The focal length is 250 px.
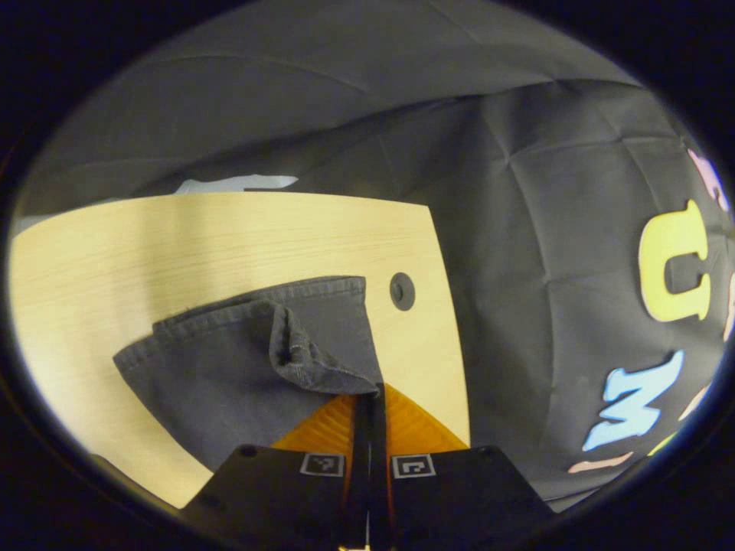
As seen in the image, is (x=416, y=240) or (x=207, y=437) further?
(x=416, y=240)

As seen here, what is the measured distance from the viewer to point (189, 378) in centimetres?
14.3

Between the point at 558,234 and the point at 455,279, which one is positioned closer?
the point at 558,234

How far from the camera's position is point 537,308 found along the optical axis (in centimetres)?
54.1

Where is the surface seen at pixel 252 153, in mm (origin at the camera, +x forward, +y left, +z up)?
(801, 469, 564)

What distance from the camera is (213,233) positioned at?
0.646ft

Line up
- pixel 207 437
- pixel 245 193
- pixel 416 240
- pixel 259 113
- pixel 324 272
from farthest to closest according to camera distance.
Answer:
1. pixel 259 113
2. pixel 416 240
3. pixel 324 272
4. pixel 245 193
5. pixel 207 437

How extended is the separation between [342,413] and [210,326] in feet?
0.46

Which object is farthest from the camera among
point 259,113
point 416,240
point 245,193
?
point 259,113

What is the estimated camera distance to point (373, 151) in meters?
0.95

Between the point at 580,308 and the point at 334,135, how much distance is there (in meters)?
1.11

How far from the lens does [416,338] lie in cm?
39.1

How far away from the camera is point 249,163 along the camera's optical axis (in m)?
0.89

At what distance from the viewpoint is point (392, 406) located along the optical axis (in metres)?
0.11

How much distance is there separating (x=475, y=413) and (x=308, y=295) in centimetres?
75.2

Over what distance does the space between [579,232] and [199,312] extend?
78.5cm

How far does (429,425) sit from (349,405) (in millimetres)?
44

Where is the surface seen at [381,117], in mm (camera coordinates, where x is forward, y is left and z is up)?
(774, -50, 705)

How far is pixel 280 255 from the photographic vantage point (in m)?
0.25

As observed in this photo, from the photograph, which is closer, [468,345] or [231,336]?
[231,336]

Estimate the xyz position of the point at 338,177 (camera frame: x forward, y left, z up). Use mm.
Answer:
(1087, 140, 538)

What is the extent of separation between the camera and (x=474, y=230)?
2.226 ft

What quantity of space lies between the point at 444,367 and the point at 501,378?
310 millimetres
